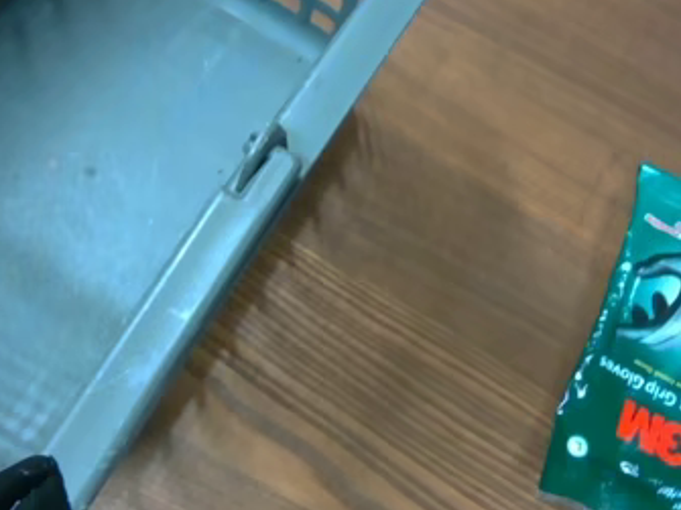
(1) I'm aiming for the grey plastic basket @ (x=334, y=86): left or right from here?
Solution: Left.
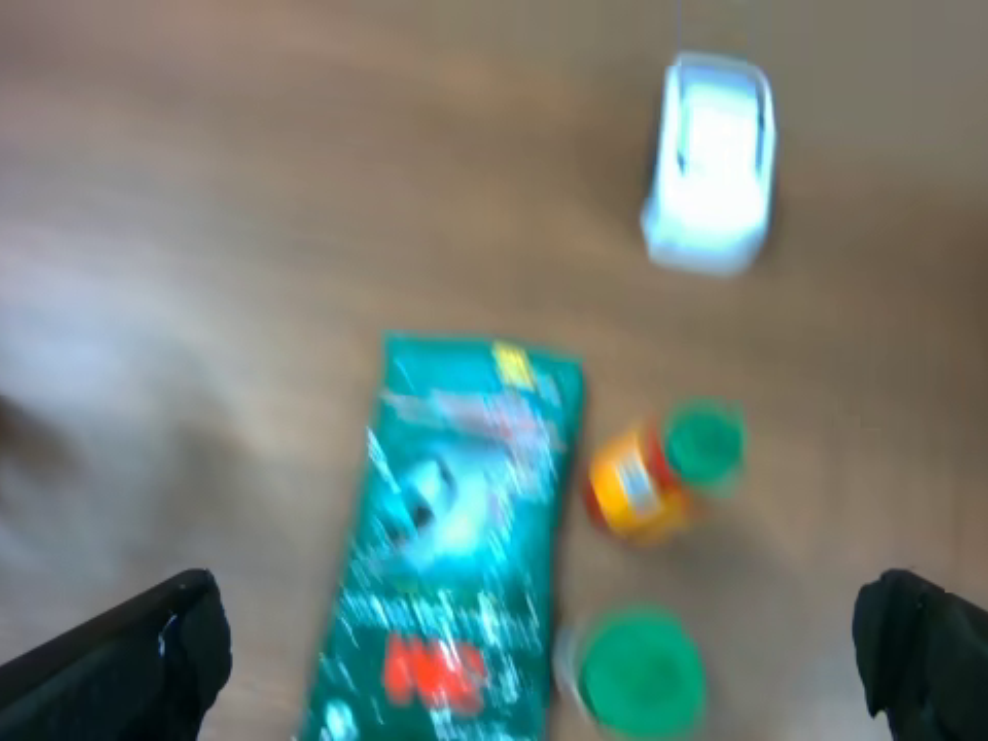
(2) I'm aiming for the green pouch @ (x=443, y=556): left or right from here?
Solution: Left.
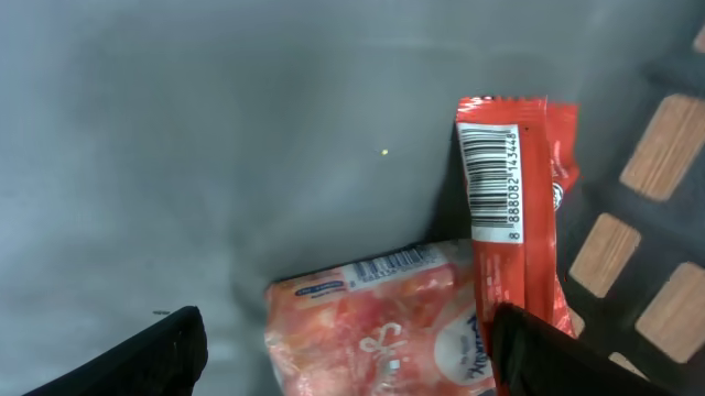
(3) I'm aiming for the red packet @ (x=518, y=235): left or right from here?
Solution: Right.
